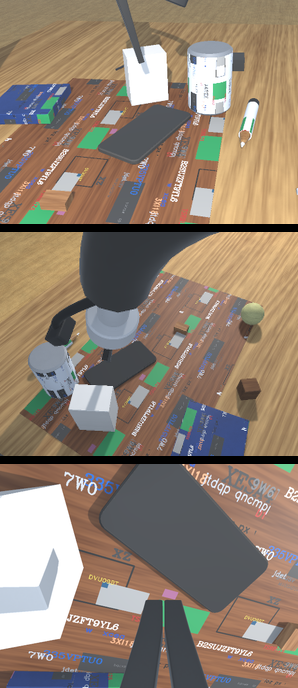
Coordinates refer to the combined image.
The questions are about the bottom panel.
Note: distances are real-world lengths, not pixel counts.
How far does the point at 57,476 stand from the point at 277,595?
9.84 inches

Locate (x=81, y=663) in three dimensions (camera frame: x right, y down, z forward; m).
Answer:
(-0.077, 0.100, 0.241)

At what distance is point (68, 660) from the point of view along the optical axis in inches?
9.31

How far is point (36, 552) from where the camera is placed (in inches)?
3.85

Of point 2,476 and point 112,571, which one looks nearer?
point 2,476

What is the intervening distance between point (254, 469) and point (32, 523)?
175 mm

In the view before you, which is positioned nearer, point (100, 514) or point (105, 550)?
point (100, 514)

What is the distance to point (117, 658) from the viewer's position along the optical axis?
0.246 meters

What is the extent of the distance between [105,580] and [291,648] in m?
0.245

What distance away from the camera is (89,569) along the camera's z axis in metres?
0.193

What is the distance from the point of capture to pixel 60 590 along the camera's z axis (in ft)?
0.399

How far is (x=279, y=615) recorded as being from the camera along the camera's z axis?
255 millimetres

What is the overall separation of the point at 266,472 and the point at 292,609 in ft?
0.541

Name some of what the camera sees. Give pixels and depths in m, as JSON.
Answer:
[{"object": "phone", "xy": [182, 533], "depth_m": 0.183}, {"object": "box", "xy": [35, 565], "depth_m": 0.094}, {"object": "block", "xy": [290, 637], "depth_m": 0.256}]

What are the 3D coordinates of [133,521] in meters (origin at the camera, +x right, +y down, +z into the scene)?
(-0.013, -0.045, 0.172)

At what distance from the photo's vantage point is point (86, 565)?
0.627 feet

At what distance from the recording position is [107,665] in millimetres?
249
